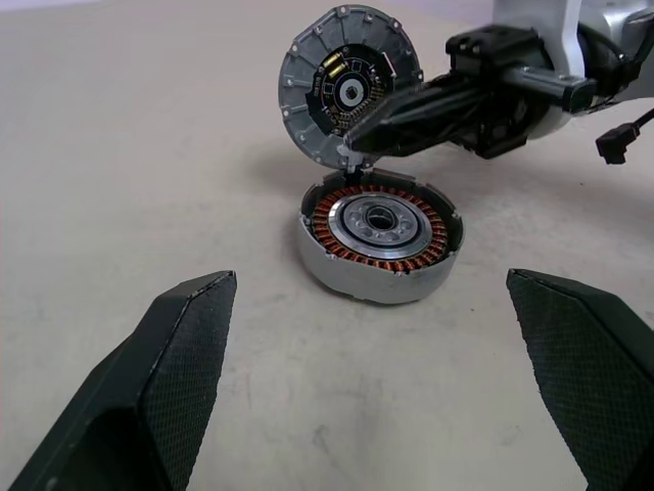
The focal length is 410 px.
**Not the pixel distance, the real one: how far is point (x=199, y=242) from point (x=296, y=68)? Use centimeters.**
10.5

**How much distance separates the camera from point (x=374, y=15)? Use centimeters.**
19.2

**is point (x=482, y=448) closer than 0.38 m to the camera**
yes

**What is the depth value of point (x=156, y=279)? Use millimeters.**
201

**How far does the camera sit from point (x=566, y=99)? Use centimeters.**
15.9

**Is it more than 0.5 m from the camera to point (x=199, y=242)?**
no

